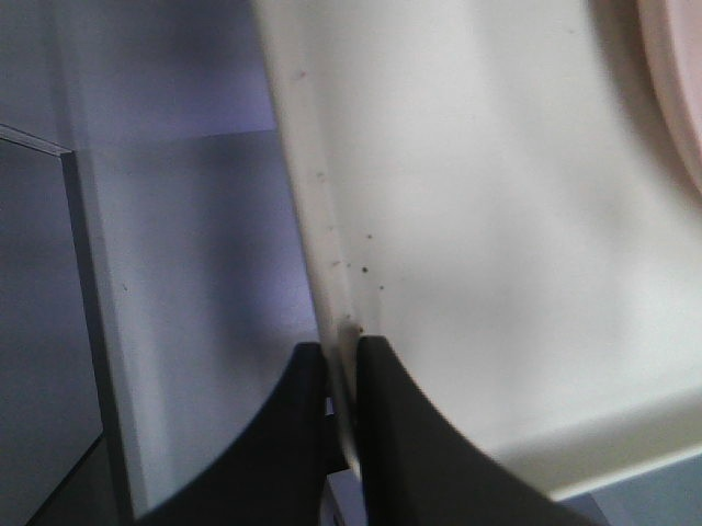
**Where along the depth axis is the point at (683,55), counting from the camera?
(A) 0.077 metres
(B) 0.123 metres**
B

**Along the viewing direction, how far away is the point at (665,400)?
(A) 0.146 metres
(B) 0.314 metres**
A

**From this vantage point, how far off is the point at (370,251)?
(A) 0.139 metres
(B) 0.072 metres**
A

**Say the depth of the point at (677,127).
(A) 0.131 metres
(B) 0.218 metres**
A

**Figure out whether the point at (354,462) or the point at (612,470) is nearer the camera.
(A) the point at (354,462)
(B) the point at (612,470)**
A

